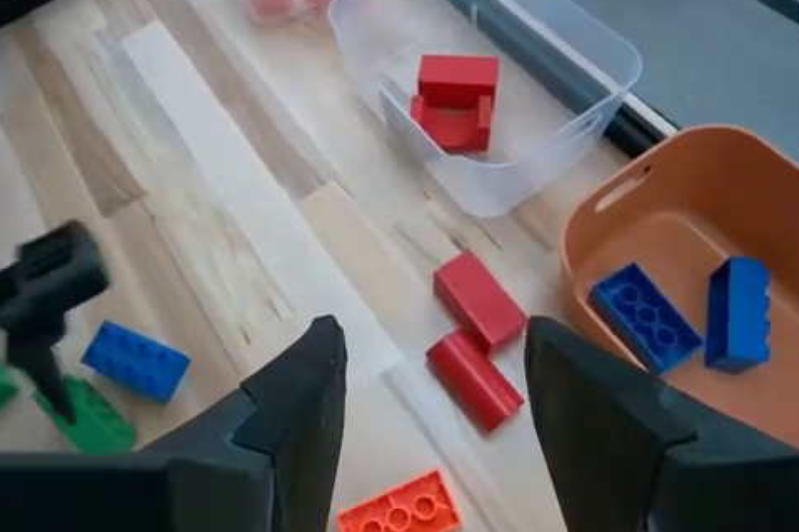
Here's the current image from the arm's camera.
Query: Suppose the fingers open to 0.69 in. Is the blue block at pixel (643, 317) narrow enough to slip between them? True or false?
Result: False.
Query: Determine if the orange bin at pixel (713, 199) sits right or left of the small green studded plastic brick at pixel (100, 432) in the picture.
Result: Right.
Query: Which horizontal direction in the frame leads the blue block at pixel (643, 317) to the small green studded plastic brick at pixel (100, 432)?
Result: Left.
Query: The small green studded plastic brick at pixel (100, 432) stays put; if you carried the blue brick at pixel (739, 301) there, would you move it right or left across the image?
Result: Left.
